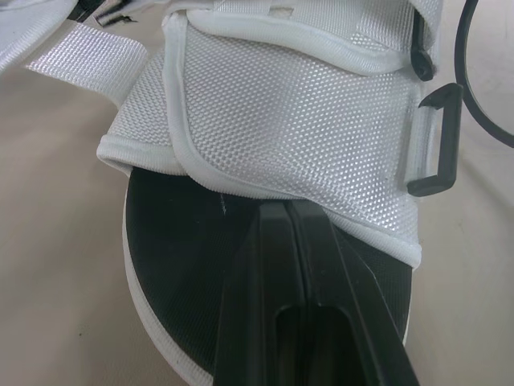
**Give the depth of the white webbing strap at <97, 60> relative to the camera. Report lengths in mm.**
119 mm

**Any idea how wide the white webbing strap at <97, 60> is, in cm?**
3.5 cm

